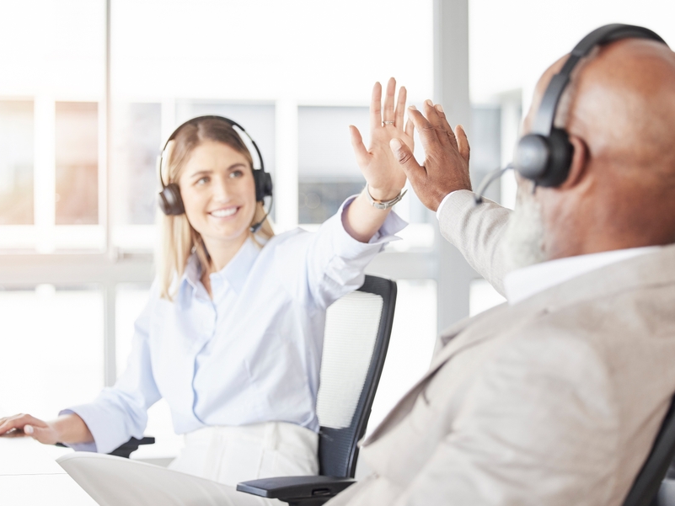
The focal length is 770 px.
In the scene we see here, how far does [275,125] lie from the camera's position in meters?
3.48

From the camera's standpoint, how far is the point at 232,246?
208 centimetres

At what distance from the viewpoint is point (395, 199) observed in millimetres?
1698

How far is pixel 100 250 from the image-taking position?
10.8ft

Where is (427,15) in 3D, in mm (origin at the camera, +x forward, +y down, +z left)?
(3570, -1109, -421)

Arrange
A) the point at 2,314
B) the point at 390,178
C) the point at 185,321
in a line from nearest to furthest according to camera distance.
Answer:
the point at 390,178, the point at 185,321, the point at 2,314

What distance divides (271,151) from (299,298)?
5.74 feet

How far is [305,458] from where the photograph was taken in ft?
5.68

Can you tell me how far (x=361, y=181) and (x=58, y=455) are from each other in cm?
239

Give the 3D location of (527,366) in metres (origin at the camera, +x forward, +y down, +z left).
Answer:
(0.74, 0.11, -0.18)

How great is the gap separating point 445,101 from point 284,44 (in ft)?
2.55

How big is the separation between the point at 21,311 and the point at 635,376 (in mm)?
3009

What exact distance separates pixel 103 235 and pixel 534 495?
9.35 feet

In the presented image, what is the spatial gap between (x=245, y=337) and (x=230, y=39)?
74.9 inches

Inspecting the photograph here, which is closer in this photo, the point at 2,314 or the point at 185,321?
the point at 185,321

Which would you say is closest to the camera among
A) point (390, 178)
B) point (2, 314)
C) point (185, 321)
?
point (390, 178)

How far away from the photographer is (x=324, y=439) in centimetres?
177

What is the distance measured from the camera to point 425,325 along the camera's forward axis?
3621 millimetres

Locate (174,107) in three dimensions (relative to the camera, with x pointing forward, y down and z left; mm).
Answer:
(3349, -636, 713)

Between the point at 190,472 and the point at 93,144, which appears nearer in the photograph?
the point at 190,472

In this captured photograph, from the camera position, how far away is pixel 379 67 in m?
3.56

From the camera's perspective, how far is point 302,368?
1.87 meters

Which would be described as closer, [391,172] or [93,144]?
[391,172]
